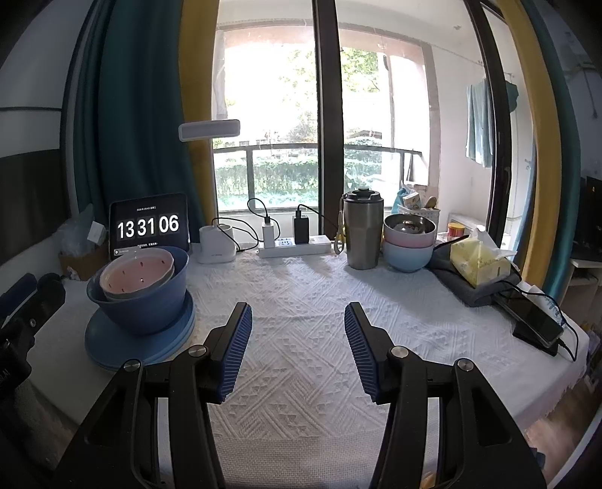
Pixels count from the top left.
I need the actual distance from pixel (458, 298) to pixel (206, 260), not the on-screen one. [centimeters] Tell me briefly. I get 56.3 centimetres.
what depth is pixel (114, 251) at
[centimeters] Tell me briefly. That's 48.4 centimetres.
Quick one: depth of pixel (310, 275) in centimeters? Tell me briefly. Depth: 48.3 centimetres.
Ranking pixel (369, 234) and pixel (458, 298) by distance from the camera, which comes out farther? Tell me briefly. Pixel (369, 234), by depth.
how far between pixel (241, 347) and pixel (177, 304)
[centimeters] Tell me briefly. Looks like 21.8 centimetres.
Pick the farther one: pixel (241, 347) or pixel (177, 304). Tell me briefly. Pixel (177, 304) sits farther back.
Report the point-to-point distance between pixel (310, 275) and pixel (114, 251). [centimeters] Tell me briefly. I get 52.7 centimetres.
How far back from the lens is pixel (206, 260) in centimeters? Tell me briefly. Its depth is about 54.4 centimetres.
